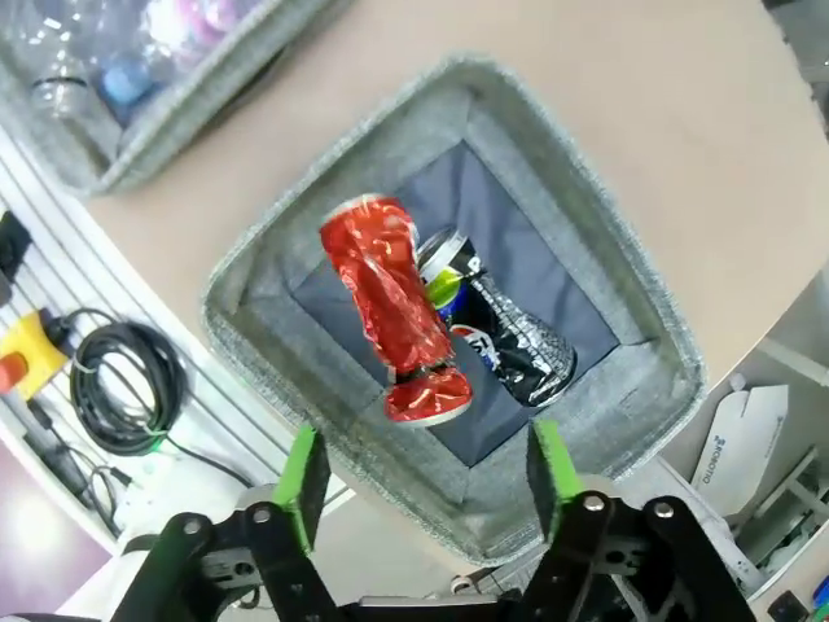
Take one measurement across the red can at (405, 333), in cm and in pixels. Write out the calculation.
Real size: about 12.5 cm
Endpoints: (354, 198), (439, 421)
Size in the image = sqrt((439 - 354)^2 + (421 - 198)^2) = 239 px
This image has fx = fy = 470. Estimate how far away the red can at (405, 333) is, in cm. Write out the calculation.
Distance = focal length * real size / size in the image = 470 * 12.5 / 239 = 24.6 cm
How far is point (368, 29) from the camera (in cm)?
27.8
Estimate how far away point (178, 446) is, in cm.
48.3
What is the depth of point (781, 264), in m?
0.357
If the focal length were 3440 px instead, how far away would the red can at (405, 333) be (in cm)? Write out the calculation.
Distance = focal length * real size / size in the image = 3440 * 12.5 / 239 = 179.9 cm
